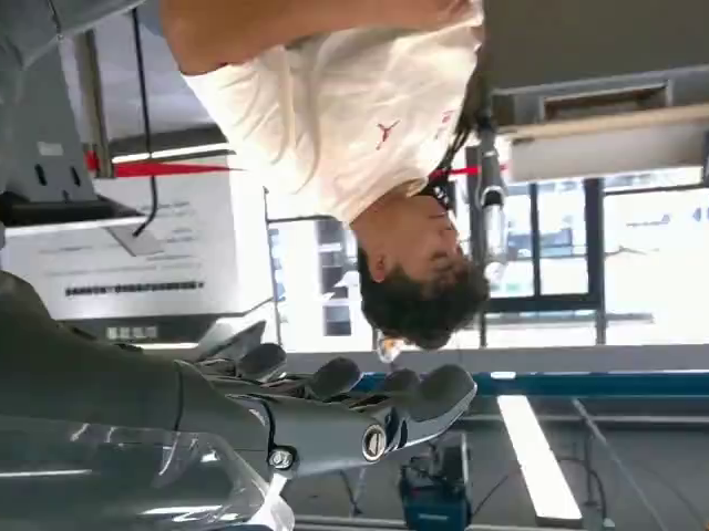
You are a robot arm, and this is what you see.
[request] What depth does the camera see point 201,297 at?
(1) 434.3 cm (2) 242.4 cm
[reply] (1) 434.3 cm
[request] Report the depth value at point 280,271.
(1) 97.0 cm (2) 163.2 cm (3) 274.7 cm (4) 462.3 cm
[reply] (4) 462.3 cm
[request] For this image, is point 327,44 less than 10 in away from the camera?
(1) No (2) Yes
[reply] (1) No
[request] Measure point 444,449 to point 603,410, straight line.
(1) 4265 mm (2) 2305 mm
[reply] (2) 2305 mm
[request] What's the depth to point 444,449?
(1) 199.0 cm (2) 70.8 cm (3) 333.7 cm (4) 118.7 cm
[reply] (1) 199.0 cm
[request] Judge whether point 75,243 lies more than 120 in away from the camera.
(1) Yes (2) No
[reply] (1) Yes
